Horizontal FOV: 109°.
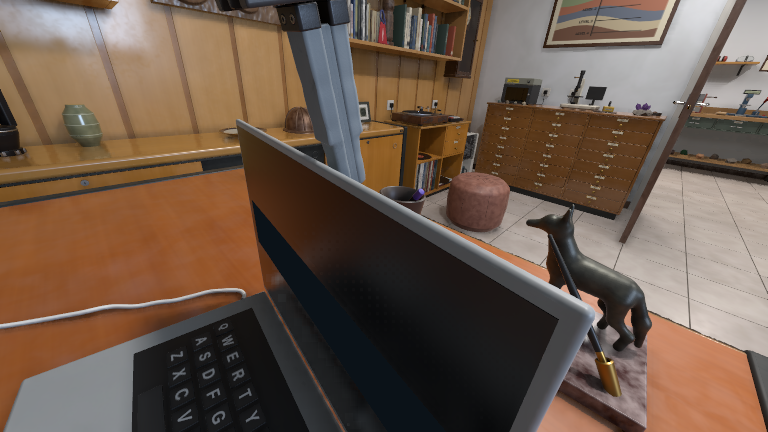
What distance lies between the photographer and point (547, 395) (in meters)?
0.08

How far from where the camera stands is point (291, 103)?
6.253 ft

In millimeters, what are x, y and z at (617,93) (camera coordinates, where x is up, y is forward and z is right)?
(1175, 2673, 2240)

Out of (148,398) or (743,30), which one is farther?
(743,30)

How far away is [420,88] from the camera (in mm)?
2795

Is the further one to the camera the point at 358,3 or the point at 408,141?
the point at 408,141

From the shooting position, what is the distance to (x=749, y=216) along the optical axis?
2845 mm

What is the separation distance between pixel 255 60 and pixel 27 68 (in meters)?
0.92

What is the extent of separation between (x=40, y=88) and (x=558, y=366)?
74.20 inches

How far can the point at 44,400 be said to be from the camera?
0.27 m

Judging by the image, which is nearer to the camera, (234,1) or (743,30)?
(234,1)

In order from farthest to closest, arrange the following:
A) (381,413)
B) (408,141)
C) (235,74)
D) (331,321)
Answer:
(408,141) > (235,74) > (331,321) > (381,413)

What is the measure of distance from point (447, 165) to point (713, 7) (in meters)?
2.34

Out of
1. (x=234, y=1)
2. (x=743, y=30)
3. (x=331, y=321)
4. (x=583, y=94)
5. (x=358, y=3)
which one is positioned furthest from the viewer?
(x=743, y=30)

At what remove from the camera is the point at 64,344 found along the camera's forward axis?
339 mm

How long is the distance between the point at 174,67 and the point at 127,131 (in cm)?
39.4

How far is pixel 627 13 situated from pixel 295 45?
3623 millimetres

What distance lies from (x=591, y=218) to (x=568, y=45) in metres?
1.76

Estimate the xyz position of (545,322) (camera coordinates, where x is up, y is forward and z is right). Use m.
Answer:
(-0.029, 0.076, 0.044)

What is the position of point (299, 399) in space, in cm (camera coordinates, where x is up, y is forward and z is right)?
(-18.7, 28.4, -8.6)

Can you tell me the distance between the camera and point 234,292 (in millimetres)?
434

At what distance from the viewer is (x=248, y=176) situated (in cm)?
32.8

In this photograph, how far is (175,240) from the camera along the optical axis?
557mm
